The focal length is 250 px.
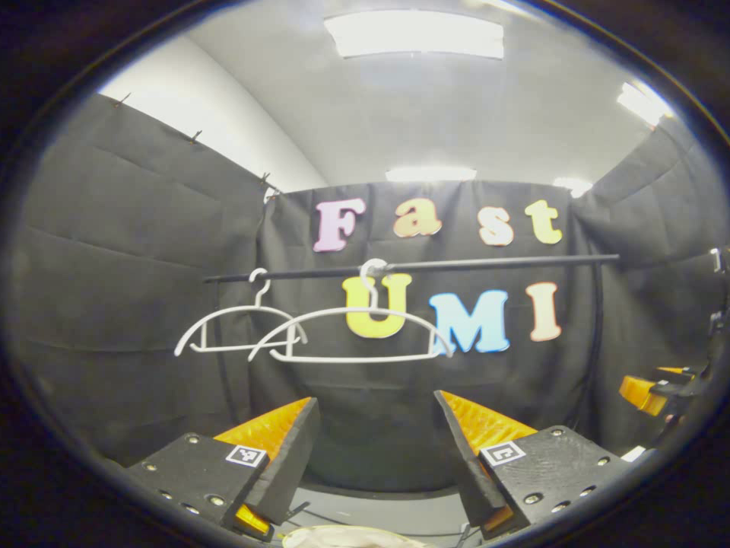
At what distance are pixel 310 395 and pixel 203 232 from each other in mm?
1063

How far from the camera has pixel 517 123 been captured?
165.4 centimetres

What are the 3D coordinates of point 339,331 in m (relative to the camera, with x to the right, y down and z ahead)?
(-0.122, 0.309, 1.118)

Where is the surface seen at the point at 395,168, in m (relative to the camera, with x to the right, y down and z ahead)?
(0.403, -1.609, 2.964)

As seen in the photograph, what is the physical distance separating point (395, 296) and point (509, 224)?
27.56 inches

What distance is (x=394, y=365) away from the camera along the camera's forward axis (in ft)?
3.33

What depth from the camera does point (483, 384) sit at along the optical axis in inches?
35.51

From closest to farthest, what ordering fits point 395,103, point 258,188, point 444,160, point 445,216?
point 445,216 → point 258,188 → point 395,103 → point 444,160

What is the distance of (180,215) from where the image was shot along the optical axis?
0.87 meters

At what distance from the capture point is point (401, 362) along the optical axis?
3.326ft

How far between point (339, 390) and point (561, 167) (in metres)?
3.58

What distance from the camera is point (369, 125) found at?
2188mm

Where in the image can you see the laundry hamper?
(342, 535)

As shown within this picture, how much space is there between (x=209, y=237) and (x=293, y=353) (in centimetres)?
79.6

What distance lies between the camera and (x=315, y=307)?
1.19 meters

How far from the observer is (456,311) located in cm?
101.6

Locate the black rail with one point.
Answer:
(418,266)

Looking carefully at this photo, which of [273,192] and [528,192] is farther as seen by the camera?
[273,192]

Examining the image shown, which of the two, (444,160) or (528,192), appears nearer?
(528,192)

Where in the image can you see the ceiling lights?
(414,34)
